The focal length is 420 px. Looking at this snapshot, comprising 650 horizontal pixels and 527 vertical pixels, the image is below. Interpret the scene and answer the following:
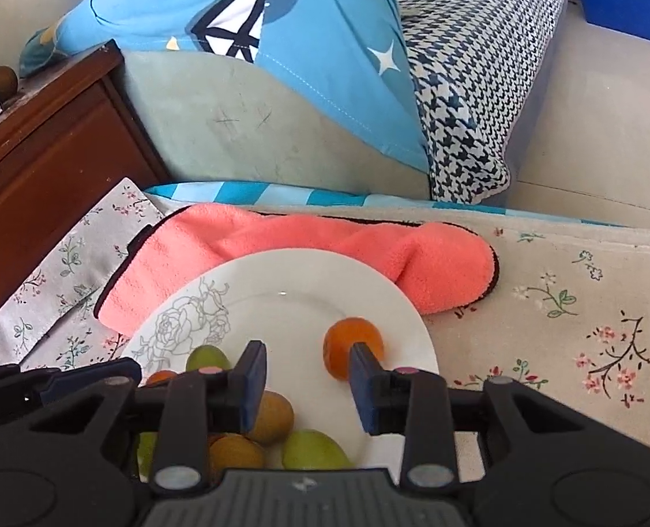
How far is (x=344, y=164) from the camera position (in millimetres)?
344

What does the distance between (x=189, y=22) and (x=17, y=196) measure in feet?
0.78

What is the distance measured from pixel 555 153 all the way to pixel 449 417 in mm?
920

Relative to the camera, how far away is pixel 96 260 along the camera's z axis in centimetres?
38.5

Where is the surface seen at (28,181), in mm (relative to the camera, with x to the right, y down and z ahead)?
(-292, -80, 346)

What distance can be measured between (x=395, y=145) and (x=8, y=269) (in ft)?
1.25

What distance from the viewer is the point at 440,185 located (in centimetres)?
38.9

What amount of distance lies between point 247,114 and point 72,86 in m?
0.19

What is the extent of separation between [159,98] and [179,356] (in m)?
0.28

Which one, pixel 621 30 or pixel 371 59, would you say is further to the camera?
pixel 621 30

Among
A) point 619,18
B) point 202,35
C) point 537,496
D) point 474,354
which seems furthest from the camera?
point 619,18

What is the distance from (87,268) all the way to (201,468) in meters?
0.38

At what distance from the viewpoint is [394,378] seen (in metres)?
0.10

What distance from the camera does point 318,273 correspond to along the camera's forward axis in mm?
262

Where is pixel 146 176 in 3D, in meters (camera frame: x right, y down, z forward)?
(-0.211, -0.103, 0.471)

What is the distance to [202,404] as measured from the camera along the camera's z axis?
79 mm

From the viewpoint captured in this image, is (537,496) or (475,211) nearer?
(537,496)

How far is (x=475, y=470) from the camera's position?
17.6 centimetres

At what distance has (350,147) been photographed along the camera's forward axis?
32.7 centimetres

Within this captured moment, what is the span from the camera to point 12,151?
323 millimetres

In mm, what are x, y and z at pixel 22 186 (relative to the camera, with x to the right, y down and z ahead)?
(-297, -74, 341)

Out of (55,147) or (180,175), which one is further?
(180,175)

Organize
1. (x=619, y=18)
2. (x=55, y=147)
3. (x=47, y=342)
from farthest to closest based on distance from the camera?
(x=619, y=18), (x=55, y=147), (x=47, y=342)
